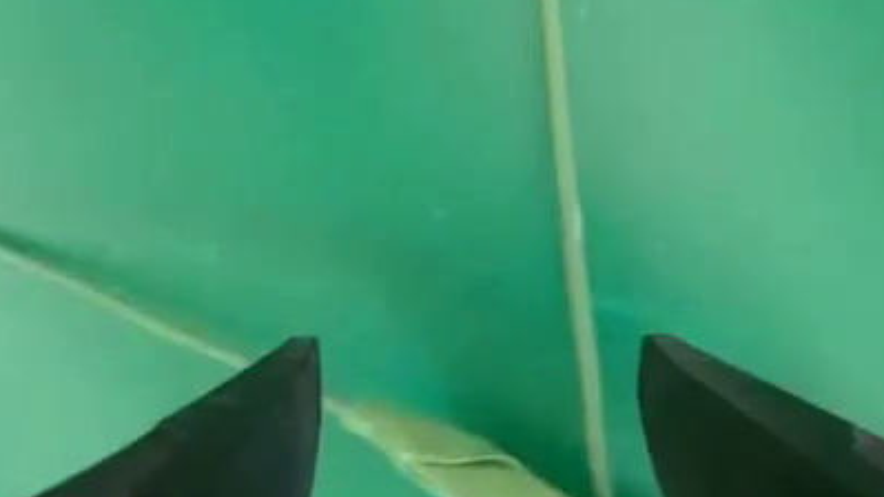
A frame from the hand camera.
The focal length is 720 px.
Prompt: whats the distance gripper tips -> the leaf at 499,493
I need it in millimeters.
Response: around 75 mm

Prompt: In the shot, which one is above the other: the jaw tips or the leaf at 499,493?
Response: the jaw tips

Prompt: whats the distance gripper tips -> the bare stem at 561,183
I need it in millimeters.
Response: around 77 mm

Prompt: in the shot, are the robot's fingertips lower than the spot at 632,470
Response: no

